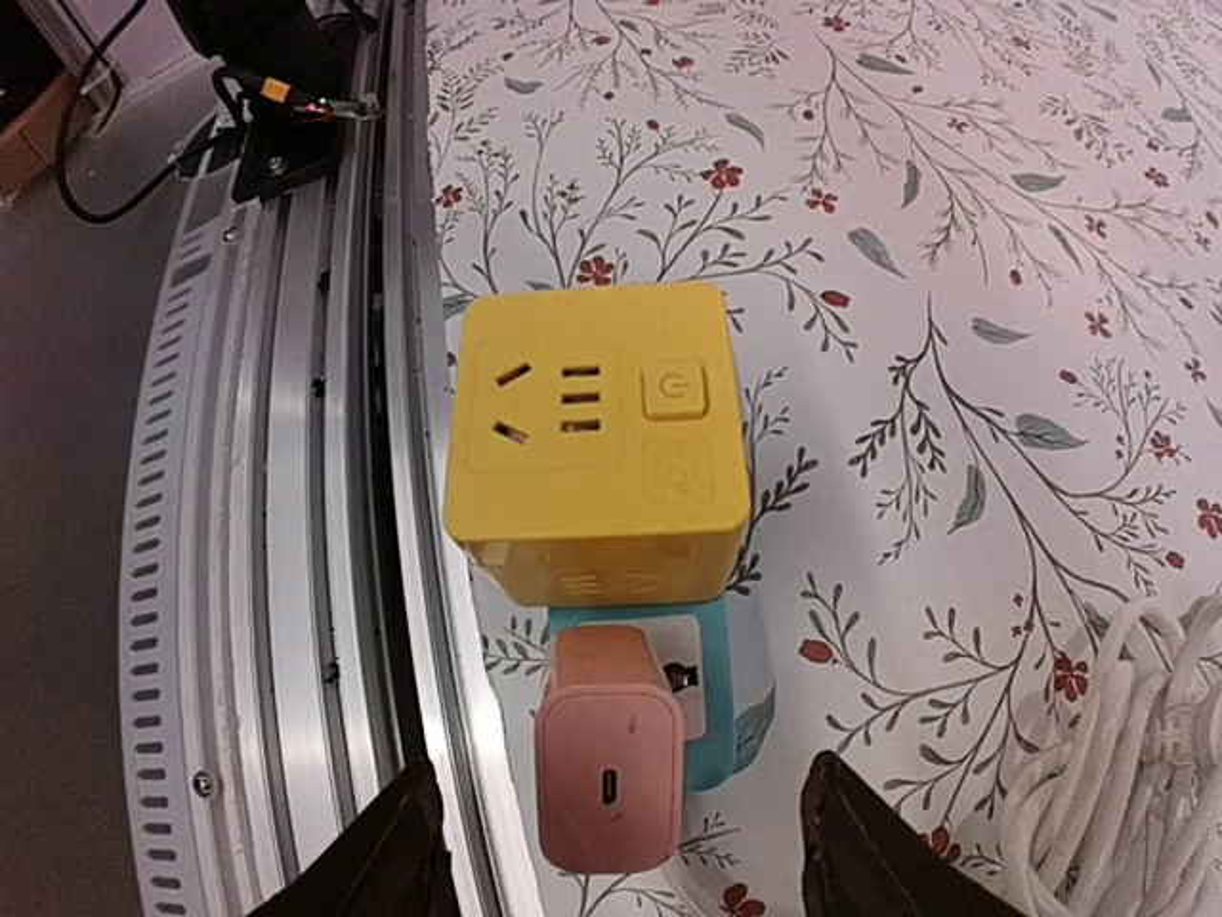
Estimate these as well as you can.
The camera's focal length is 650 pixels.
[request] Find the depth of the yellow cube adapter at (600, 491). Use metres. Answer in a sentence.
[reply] In camera coordinates, the yellow cube adapter at (600, 491) has a depth of 0.122 m.
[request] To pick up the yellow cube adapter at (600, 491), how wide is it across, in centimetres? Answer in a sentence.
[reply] To fit around the yellow cube adapter at (600, 491), the fingers should spread 5.7 cm.
